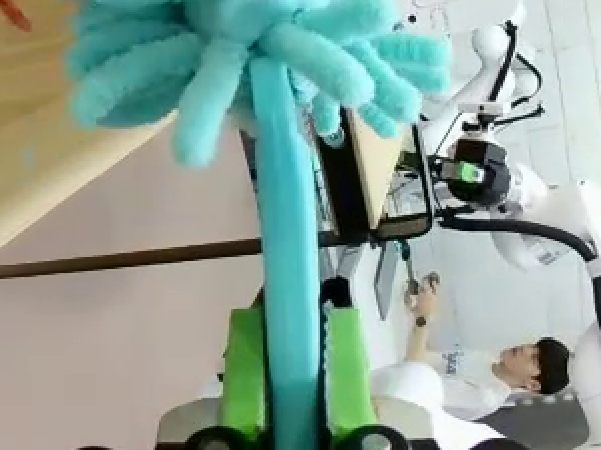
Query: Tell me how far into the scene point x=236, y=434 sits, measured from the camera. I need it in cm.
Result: 11.5 cm
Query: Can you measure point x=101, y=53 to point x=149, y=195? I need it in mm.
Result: 710 mm
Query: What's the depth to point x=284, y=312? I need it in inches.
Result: 5.2 in
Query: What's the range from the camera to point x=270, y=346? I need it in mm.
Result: 134 mm
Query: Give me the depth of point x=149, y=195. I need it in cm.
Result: 81.3 cm
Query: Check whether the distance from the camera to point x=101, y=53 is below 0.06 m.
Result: Nope
